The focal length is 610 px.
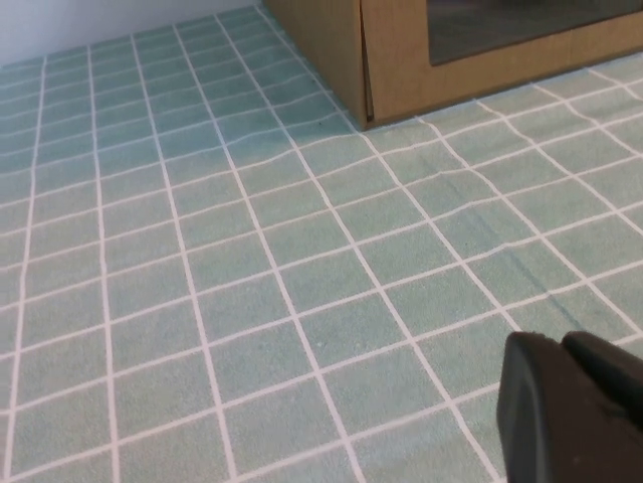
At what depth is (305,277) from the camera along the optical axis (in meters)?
0.340

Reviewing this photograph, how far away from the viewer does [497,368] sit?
27.5cm

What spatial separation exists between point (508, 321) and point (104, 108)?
0.413m

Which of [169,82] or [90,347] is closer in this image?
[90,347]

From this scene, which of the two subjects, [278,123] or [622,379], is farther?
[278,123]

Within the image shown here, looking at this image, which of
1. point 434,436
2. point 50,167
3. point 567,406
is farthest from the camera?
point 50,167

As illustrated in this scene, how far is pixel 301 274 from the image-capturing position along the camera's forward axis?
1.124 ft

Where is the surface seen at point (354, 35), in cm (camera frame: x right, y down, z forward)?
(2.1, -14.3, 41.5)

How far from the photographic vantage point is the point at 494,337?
0.289 meters

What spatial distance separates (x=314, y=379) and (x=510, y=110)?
26.8cm

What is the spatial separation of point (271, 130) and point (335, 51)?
3.02 inches

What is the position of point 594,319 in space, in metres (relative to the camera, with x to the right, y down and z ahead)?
(0.127, 0.034, 0.289)

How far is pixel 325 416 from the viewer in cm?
26.8

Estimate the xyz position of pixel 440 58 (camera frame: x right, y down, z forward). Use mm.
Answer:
(83, -133, 435)

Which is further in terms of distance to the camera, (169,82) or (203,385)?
(169,82)

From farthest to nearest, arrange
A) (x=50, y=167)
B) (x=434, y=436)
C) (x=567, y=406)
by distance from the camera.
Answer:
(x=50, y=167) > (x=434, y=436) > (x=567, y=406)

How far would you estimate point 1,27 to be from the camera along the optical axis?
0.653 meters

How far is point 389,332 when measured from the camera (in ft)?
0.985

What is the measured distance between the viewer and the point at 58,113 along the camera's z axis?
0.554m

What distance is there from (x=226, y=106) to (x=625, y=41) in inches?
12.61

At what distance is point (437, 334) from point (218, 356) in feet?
0.355

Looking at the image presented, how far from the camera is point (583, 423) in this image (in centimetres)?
8.3

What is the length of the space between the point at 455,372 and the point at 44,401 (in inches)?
7.71
